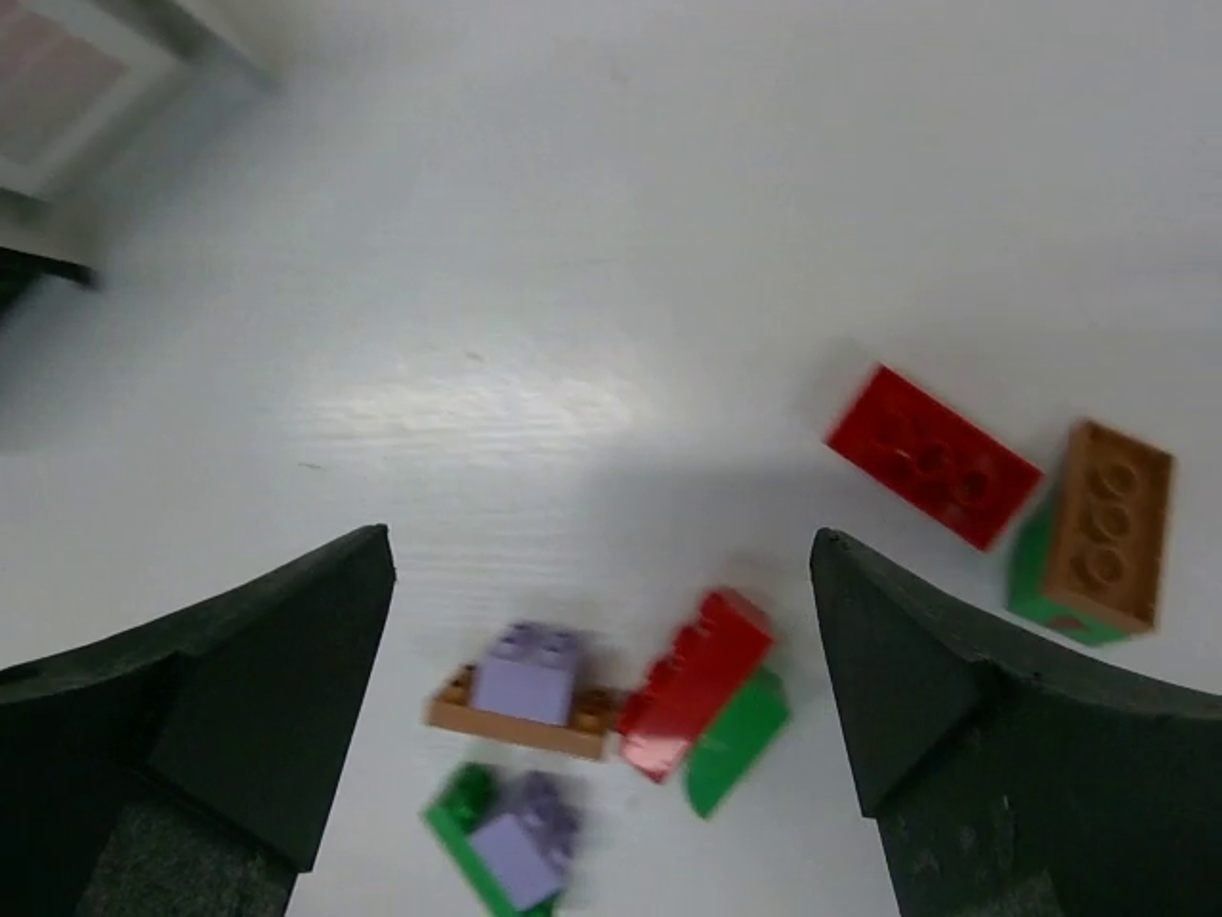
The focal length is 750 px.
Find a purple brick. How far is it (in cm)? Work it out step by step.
Pixel: (527, 673)
Opposite edges: (482, 661), (576, 680)
Apparent size = sqrt((576 - 482)**2 + (680 - 661)**2) = 96 px
True size ~ 3.3 cm
Depth = focal length * true size / apparent size = 750 * 3.3 / 96 = 25.8 cm
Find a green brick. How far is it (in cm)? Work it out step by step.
Pixel: (753, 717)
Opposite edges: (690, 797), (781, 682)
Apparent size = sqrt((781 - 690)**2 + (797 - 682)**2) = 147 px
True size ~ 4.9 cm
Depth = focal length * true size / apparent size = 750 * 4.9 / 147 = 25.0 cm
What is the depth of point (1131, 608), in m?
0.225
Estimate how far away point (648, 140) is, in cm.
27.0
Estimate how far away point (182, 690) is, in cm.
8.1
